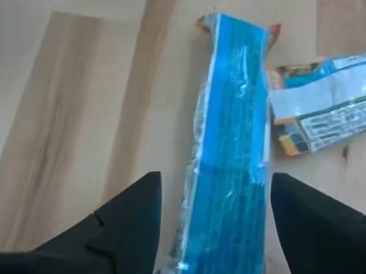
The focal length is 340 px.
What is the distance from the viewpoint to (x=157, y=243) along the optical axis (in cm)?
9.5

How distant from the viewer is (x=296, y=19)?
0.17 metres

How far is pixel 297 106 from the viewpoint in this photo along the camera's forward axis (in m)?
0.15

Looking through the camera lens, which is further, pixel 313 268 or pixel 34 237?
pixel 34 237

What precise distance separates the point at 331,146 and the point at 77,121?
113 mm

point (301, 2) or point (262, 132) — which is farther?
point (301, 2)

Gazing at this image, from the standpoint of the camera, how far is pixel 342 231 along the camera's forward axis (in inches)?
2.65

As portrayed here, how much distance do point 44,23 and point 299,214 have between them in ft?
0.47

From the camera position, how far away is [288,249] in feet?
0.31

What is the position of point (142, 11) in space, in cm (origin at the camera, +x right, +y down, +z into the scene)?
(-2.1, -6.4, 16.7)

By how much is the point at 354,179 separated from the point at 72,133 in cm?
12.3

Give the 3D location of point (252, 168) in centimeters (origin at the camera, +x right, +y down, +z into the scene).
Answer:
(2.6, 1.1, 12.3)

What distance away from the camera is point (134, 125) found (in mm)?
146

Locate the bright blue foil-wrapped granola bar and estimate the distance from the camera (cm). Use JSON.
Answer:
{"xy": [228, 150], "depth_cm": 12.4}

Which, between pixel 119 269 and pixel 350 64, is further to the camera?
pixel 350 64

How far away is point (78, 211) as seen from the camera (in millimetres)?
133

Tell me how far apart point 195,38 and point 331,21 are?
74 mm

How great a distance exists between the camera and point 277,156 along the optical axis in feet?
0.48
